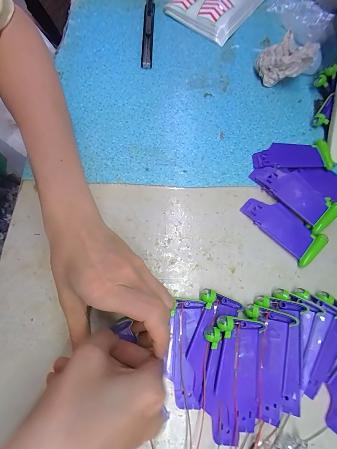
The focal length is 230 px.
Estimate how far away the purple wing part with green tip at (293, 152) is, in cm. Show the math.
Edge pixels: (251, 156), (331, 158)
Physical span ≈ 9.7 cm
Span in the image = √((331 - 251)² + (158 - 156)²) = 80 px
Distance from the camera = focal length · physical span / span in the image = 230 · 9.7 / 80 = 27.9 cm
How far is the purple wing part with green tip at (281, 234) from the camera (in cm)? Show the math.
Edge pixels: (248, 199), (313, 259)
Physical span ≈ 9.8 cm
Span in the image = √((313 - 248)² + (259 - 199)²) = 88 px
Distance from the camera = focal length · physical span / span in the image = 230 · 9.8 / 88 = 25.6 cm
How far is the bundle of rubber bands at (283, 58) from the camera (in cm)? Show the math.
Edge pixels: (263, 85), (318, 43)
Physical span ≈ 8.9 cm
Span in the image = √((318 - 263)² + (85 - 43)²) = 69 px
Distance from the camera = focal length · physical span / span in the image = 230 · 8.9 / 69 = 29.7 cm
